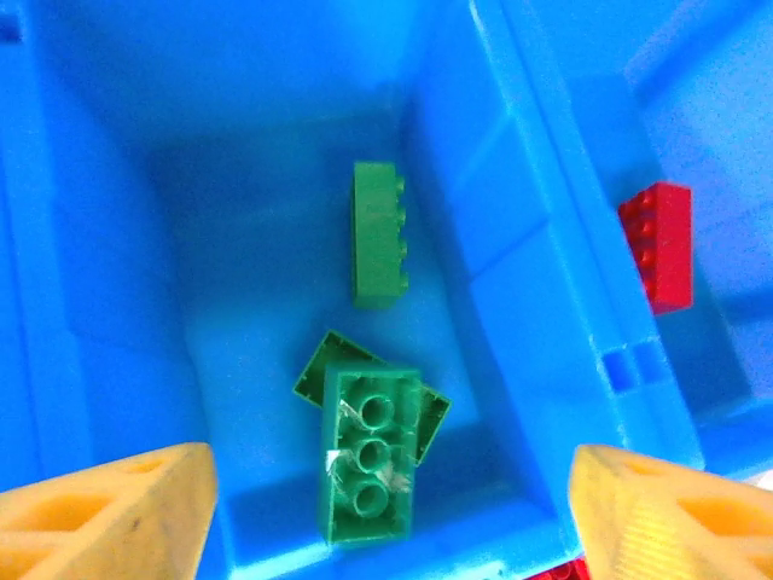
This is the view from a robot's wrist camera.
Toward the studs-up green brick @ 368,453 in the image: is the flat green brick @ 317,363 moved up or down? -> Down.
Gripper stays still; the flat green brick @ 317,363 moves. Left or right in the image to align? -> Right.
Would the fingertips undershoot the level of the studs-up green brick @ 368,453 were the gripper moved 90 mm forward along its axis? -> No.
